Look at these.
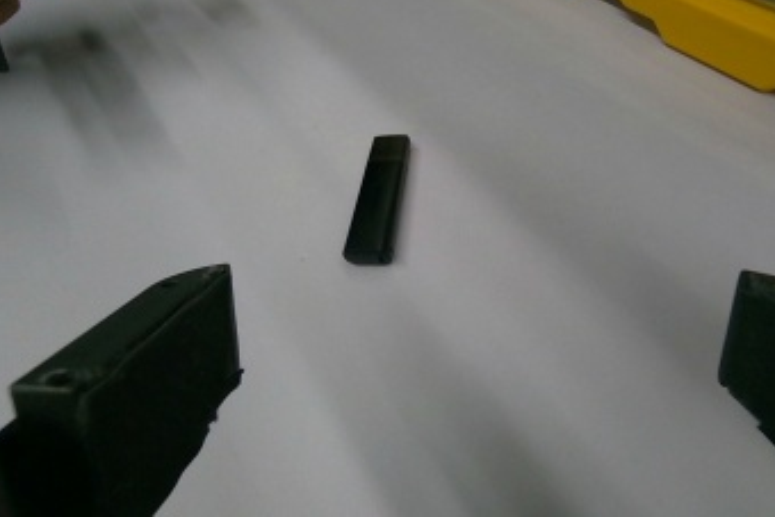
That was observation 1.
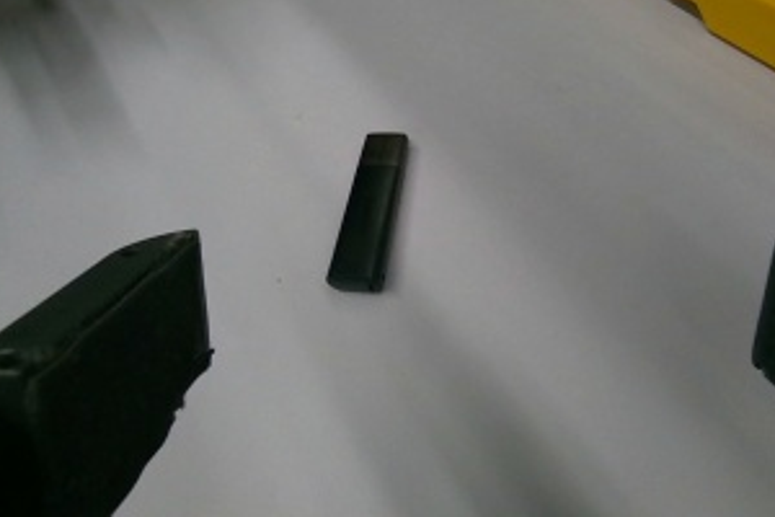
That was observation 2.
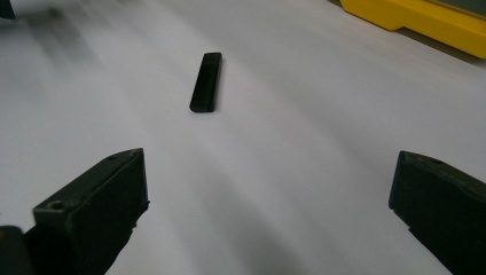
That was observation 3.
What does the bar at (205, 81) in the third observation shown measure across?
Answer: Roughly 0.018 metres
